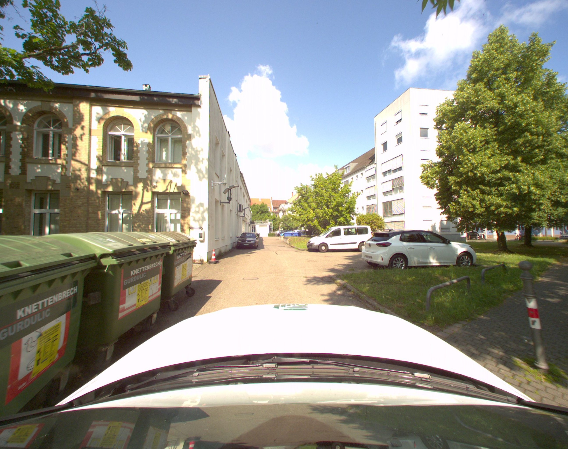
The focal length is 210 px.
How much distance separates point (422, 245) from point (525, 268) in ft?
10.7

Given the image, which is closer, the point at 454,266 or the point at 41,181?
the point at 454,266

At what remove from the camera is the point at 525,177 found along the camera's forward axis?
1059cm

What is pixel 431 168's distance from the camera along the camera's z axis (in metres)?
15.0

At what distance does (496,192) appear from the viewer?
472 inches

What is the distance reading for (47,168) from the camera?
33.0ft

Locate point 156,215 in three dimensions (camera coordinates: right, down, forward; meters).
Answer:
(-6.41, -0.37, 10.36)

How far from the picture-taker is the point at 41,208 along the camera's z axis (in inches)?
385

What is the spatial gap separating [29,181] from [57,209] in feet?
5.23

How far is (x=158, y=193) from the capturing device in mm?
10389

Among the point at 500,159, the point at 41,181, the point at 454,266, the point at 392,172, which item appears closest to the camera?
the point at 454,266

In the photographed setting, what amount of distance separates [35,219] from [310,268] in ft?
41.5

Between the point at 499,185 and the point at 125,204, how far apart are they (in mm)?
19916

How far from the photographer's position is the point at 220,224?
1323 cm

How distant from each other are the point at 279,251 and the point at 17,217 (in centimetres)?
1352

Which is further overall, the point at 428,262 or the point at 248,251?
the point at 248,251

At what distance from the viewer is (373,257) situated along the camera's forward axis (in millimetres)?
7736

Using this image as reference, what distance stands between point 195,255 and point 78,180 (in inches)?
380

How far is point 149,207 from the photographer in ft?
33.9

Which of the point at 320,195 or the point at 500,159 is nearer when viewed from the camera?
the point at 500,159

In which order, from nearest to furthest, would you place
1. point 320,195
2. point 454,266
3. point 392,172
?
point 454,266
point 320,195
point 392,172

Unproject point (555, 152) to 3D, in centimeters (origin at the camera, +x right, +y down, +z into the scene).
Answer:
(1475, -383, 1170)

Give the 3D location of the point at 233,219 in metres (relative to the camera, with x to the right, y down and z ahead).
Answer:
(-4.90, -0.36, 19.05)
